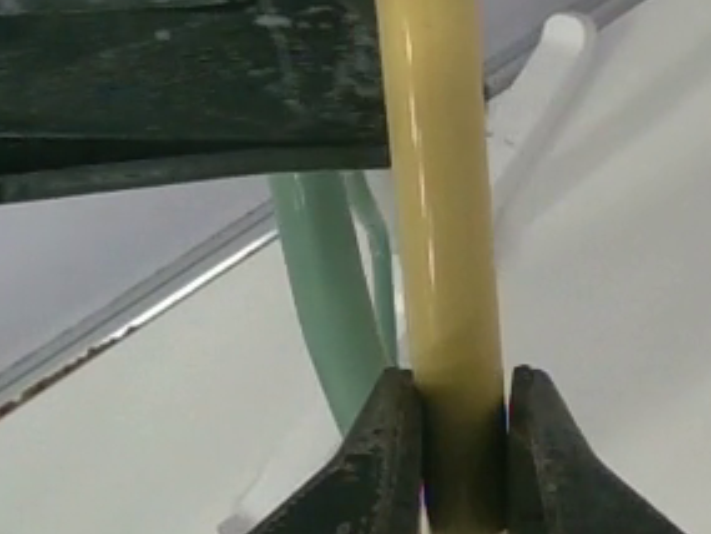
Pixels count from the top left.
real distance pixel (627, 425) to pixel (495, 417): 41.0cm
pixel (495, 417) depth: 13.0cm
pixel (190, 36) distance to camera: 13.7cm
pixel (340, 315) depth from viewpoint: 17.1cm
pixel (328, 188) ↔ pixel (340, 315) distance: 2.2cm
